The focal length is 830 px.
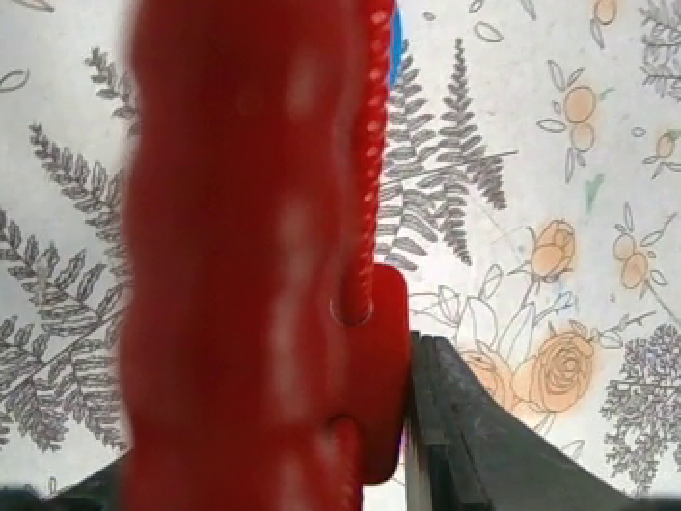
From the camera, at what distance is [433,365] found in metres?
0.12

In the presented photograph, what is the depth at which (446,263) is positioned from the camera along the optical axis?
228 millimetres

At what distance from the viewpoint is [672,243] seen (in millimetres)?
277

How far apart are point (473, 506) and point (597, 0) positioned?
20.5cm

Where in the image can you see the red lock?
(253,162)

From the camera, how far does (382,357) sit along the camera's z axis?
0.12 metres

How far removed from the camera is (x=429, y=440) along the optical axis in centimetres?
9.4

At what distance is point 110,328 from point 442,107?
10.2 cm

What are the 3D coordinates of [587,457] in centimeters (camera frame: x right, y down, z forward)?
(8.2, 6.7, 27.2)

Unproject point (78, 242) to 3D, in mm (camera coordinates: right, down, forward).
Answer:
(-55, -3, 176)

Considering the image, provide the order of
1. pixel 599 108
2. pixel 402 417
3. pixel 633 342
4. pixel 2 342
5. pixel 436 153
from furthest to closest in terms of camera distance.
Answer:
pixel 633 342 > pixel 599 108 > pixel 436 153 > pixel 2 342 > pixel 402 417

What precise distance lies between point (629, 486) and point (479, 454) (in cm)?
22.3

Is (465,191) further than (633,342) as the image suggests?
No

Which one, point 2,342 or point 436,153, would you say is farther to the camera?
point 436,153

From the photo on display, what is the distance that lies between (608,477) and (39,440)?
7.43 inches

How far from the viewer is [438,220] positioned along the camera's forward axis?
22.4 centimetres

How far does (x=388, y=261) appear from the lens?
21.8 cm

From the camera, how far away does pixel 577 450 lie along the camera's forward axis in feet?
0.88
